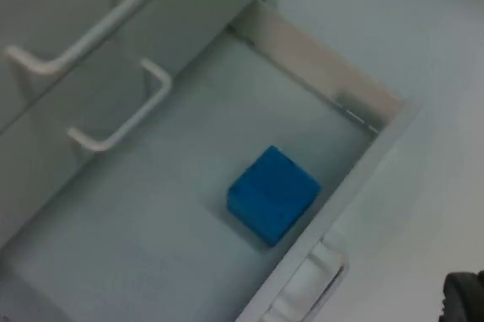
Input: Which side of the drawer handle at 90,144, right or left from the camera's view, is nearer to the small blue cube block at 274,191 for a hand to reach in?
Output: Right.
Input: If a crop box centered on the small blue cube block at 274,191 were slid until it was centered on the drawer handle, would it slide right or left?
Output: Left.
